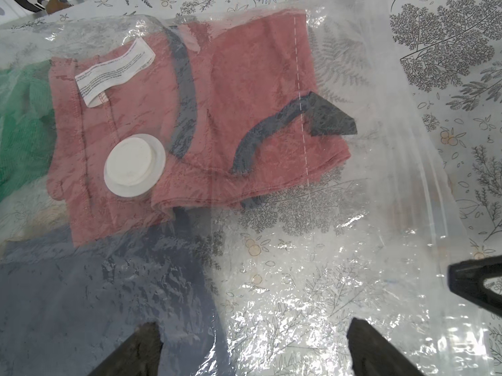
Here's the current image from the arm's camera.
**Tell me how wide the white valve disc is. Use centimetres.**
About 4.7 centimetres across.

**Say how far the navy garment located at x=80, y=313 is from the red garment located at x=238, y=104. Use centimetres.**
Estimated: 22.1 centimetres.

